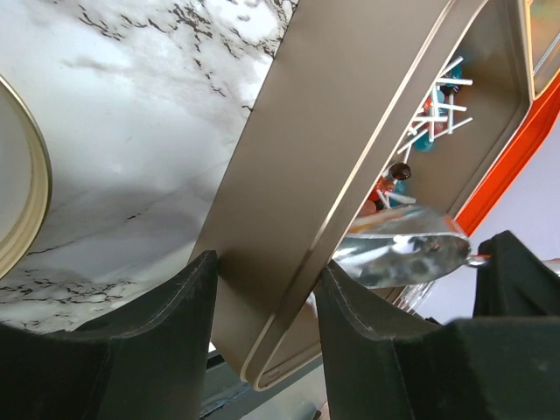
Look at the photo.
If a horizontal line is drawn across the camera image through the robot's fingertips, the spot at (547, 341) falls below it.
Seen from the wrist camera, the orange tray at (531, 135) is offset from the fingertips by 30.7 cm to the right.
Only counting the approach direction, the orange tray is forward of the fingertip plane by 25.4 cm.
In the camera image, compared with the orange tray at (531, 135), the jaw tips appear lower.
